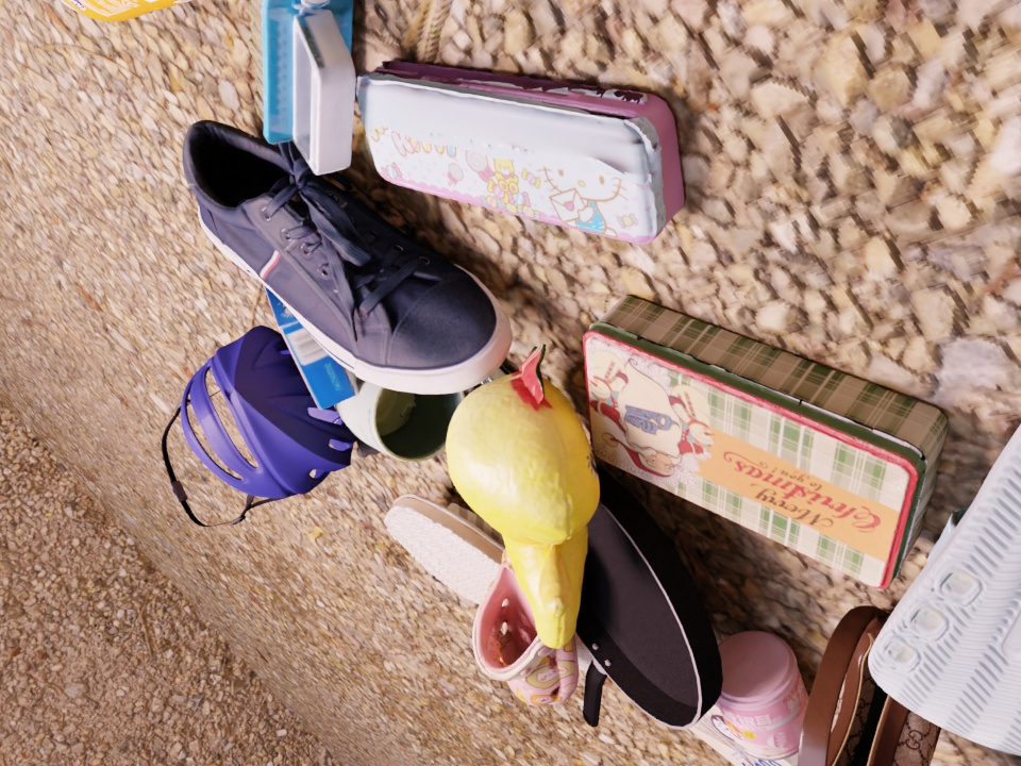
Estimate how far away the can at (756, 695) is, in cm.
73.9
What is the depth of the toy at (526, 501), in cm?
65.1
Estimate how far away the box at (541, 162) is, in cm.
54.8
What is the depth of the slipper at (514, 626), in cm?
83.7
